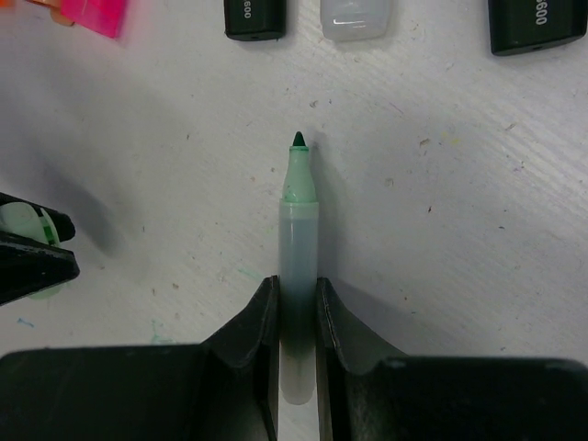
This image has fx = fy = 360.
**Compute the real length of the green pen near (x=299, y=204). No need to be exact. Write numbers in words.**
Four inches.

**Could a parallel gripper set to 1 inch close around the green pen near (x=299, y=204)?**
Yes.

